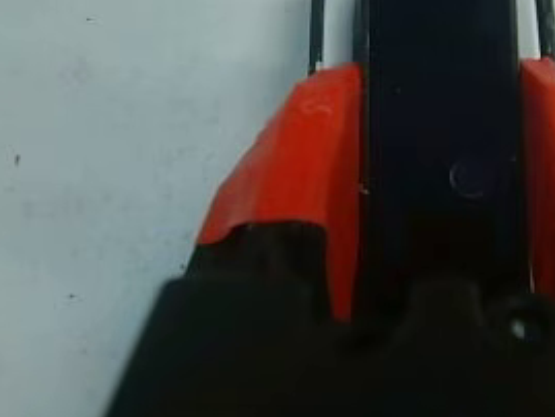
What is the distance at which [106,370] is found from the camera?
0.14 meters

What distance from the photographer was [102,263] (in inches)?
5.71

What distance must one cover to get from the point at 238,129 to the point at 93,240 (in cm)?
3.8

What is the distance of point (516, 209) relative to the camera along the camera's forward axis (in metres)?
0.10

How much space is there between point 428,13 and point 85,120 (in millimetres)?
83

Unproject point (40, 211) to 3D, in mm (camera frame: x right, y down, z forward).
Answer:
(-49, 0, 150)

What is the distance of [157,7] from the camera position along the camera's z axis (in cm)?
15.6

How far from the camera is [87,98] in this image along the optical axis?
15.4 centimetres

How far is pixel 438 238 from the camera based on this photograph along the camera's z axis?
0.10 m

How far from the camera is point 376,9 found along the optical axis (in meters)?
0.11

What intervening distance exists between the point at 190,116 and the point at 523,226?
81 millimetres

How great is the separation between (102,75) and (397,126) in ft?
0.26

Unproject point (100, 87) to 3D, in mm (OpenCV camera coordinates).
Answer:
(-40, -28, 154)

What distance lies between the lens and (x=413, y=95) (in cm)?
10.7

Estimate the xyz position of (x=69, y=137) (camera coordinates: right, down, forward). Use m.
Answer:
(-0.045, -0.017, 0.152)

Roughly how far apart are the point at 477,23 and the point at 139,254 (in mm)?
86

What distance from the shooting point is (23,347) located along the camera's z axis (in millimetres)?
144

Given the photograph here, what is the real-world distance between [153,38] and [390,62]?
0.223 ft
